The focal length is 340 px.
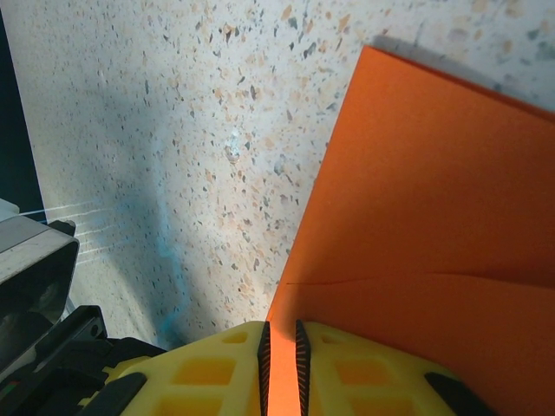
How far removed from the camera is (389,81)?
0.199ft

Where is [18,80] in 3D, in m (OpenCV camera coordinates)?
(-0.313, -0.158, 0.404)

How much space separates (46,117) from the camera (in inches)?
12.72

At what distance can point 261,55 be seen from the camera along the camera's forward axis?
0.087 metres

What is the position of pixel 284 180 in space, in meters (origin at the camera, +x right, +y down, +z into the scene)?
(0.001, -0.008, 0.091)

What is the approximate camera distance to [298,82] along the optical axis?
0.080 metres

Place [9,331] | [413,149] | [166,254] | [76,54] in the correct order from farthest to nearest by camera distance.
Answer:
[76,54] → [166,254] → [9,331] → [413,149]

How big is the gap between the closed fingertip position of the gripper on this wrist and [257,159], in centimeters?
5.0

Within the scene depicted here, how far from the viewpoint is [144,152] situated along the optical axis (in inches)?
6.27

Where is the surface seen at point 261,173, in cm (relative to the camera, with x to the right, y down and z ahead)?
(-0.5, -1.1, 9.7)

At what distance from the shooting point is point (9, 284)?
0.100 metres

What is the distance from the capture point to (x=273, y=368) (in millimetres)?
107

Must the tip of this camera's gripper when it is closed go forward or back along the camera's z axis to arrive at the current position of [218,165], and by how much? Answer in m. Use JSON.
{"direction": "forward", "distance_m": 0.021}

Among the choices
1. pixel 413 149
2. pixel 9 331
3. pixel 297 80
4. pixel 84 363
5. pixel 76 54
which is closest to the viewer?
pixel 413 149

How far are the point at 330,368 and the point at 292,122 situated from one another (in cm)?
5.6

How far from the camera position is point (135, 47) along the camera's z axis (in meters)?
0.142

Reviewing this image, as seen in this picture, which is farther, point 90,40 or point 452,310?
point 90,40

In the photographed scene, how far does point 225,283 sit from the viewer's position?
127 mm

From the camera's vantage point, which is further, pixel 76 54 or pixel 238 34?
pixel 76 54

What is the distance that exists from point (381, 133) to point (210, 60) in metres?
0.066

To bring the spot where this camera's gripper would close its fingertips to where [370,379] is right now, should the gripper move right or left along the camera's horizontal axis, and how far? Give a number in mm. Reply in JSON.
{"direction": "right", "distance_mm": 18}

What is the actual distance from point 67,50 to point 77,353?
0.190m

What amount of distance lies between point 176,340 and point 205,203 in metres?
0.096

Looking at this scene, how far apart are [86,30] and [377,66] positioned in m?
0.189

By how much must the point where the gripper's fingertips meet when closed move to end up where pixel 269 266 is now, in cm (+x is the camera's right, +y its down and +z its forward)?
(-0.4, -1.8, 1.1)

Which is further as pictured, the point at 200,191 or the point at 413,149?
the point at 200,191

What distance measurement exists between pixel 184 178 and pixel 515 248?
112mm
